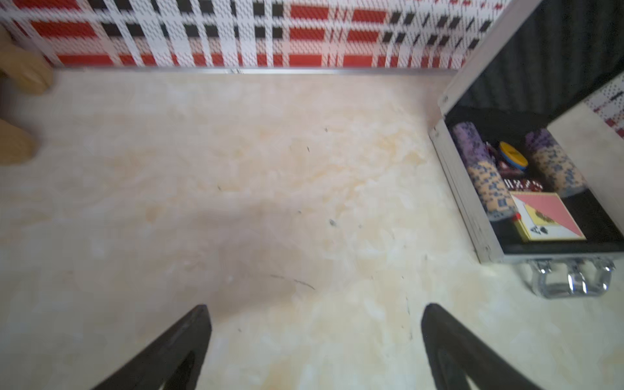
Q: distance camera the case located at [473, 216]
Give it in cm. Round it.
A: About 28 cm from the camera.
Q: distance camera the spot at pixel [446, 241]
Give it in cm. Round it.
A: About 27 cm from the camera.
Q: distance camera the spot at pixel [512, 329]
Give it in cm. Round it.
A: About 23 cm from the camera.
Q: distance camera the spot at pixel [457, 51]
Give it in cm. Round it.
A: About 49 cm from the camera.
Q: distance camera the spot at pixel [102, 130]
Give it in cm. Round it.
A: About 28 cm from the camera.
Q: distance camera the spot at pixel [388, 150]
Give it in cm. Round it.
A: About 33 cm from the camera.
